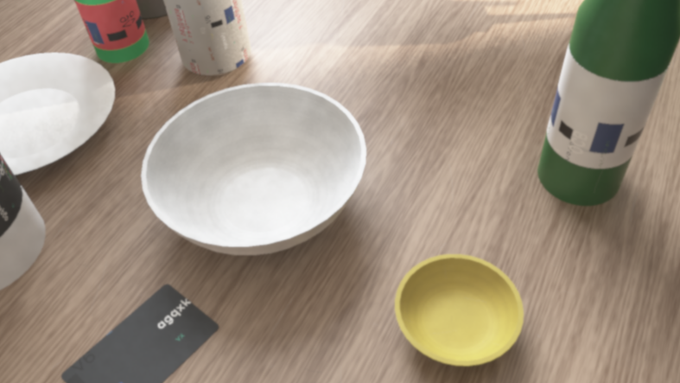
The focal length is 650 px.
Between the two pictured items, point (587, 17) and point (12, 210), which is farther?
point (12, 210)

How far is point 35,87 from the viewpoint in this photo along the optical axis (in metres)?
0.583

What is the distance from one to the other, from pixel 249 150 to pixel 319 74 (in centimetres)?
11.4

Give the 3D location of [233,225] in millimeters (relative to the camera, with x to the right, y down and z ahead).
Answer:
(-76, 24, 469)

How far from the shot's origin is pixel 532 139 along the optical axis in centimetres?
51.4

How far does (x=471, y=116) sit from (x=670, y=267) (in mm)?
189

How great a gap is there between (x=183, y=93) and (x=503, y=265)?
31.4 cm

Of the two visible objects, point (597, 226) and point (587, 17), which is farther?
point (597, 226)

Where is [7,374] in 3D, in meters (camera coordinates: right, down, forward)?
(-0.207, 0.114, 0.407)

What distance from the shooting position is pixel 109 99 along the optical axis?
1.796ft

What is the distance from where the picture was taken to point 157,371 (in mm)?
402

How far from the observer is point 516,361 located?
39.3 centimetres

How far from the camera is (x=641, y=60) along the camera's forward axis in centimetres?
36.9

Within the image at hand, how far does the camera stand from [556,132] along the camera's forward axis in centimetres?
44.0

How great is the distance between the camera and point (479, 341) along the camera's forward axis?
39.9 cm

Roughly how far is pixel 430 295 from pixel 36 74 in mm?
408
